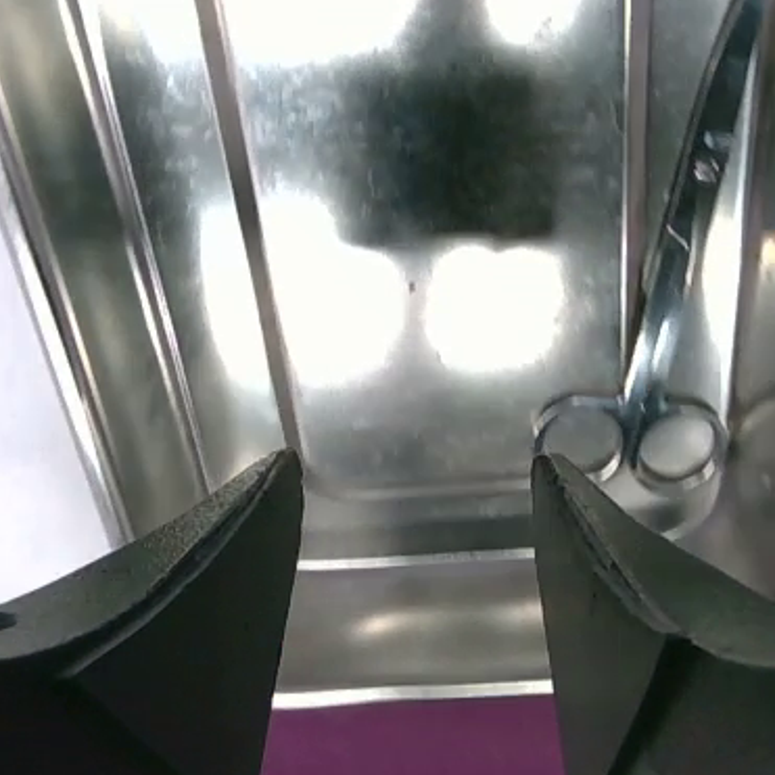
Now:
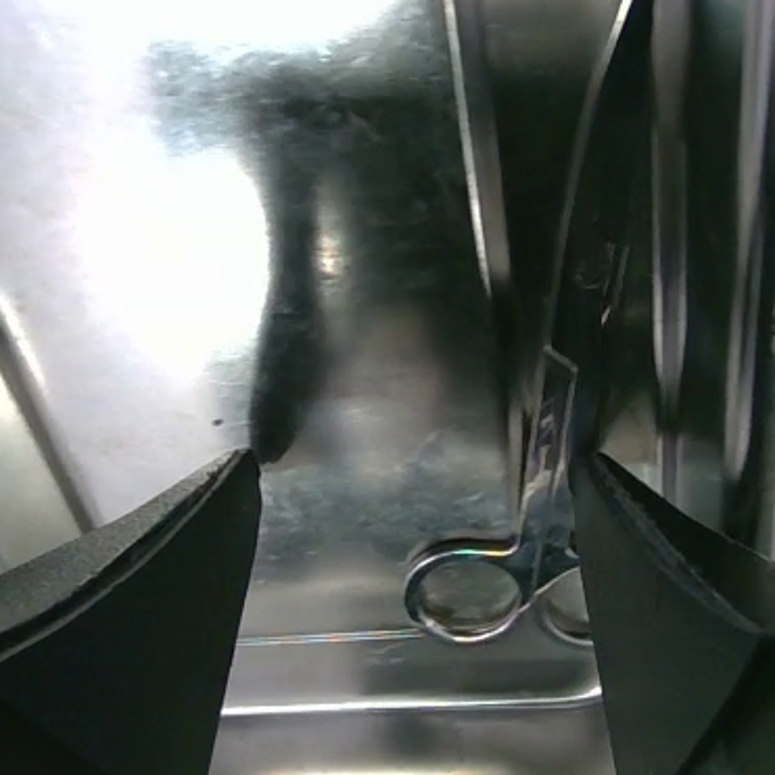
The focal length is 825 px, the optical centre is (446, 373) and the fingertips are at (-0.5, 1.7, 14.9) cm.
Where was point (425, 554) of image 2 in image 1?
[551, 407]
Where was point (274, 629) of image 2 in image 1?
[417, 475]
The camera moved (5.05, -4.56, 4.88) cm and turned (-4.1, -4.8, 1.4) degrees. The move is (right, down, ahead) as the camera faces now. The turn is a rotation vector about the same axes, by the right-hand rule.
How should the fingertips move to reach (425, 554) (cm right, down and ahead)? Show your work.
Same point in image 1: (551, 407)
Lens distortion: small
Without the rotation = (551, 407) rotated by (4.1, 4.8, -1.4) degrees = (622, 345)
Disparity in y = 345 - 554 = -209 px
Pixels from centre = 345 - 373 = -28 px
Depth = (focal length · move down - pixels from centre · move ahead) / disparity = (825 · (-4.56) - (-28) · 4.88) / (-209) = (-3762 - (-136.64)) / (-209) = -3625.36 / (-209) = 17.3 cm
Right of the camera = (x - centre x) · depth / focal length = (425 - 446) · 17.3 / 825 = -0.4 cm
Down from the camera = (y - centre y) · depth / focal length = (554 - 373) · 17.3 / 825 = 3.8 cm
From the fingertips = (right, down, depth) - fingertips = (-0.4, 3.8, 17.3) - (-0.5, 1.7, 14.9) = (0.1, 2.1, 2.4) cm
Would the fingertips close on that exact spot? no
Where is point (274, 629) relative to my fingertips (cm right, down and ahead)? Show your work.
Same point in image 1: (417, 475)
Lens distortion: small
Without the rotation = (417, 475) rotated by (4.1, 4.8, -1.4) degrees = (488, 415)
Disparity in x = 488 - 274 = 214 px
Pixels from centre = 488 - 446 = 42 px
Depth = (focal length · move right - pixels from centre · move ahead) / disparity = (825 · 5.05 - 42 · 4.88) / 214 = (4166.25 - 204.96) / 214 = 3961.29 / 214 = 18.5 cm
Right of the camera = (x - centre x) · depth / focal length = (274 - 446) · 18.5 / 825 = -3.9 cm
Down from the camera = (y - centre y) · depth / focal length = (629 - 373) · 18.5 / 825 = 5.7 cm
From the fingertips = (right, down, depth) - fingertips = (-3.9, 5.7, 18.5) - (-0.5, 1.7, 14.9) = (-3.4, 4.0, 3.6) cm
Would the fingertips close on that exact spot? no
